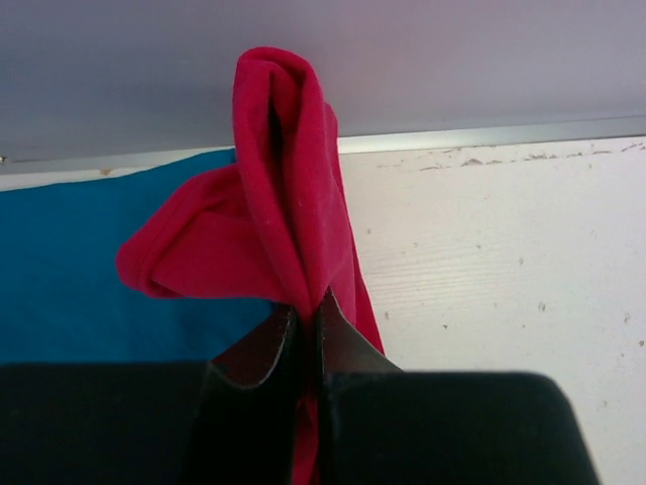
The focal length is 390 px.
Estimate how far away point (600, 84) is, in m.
0.319
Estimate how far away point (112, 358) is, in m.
0.291
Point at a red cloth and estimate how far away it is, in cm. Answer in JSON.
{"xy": [290, 216], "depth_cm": 13.0}
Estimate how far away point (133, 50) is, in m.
0.207
